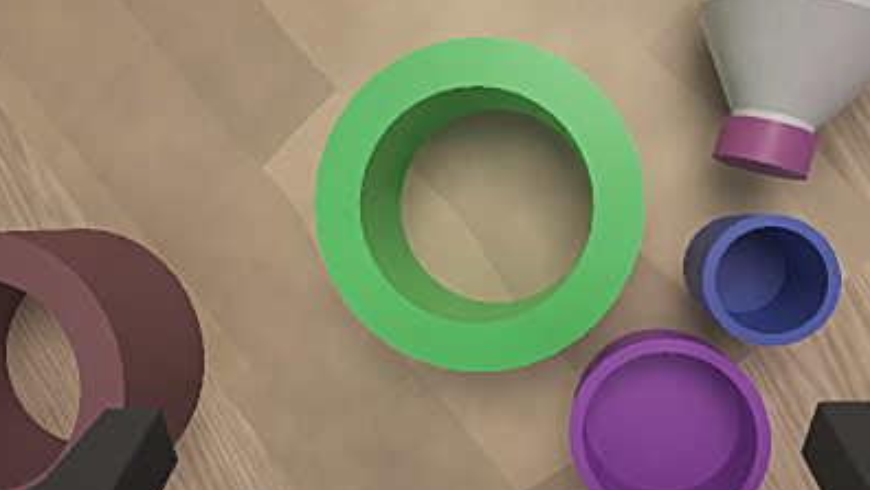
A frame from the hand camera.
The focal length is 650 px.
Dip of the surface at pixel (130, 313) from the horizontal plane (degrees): 90
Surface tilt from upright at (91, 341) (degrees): 90
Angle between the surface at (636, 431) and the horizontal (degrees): 0
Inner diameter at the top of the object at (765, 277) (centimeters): 3
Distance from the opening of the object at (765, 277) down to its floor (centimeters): 4
